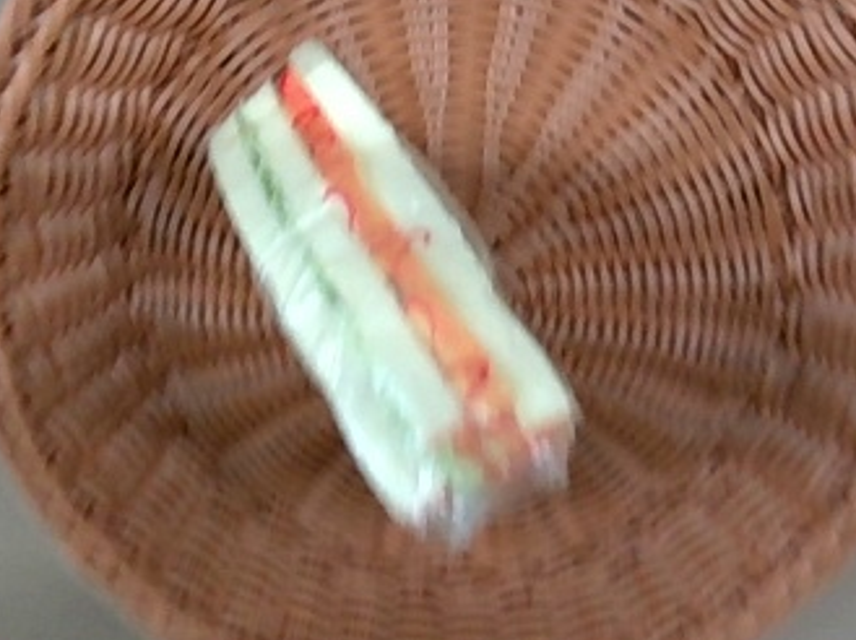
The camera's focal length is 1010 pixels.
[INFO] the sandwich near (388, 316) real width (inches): 2.1
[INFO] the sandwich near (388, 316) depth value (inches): 9.6
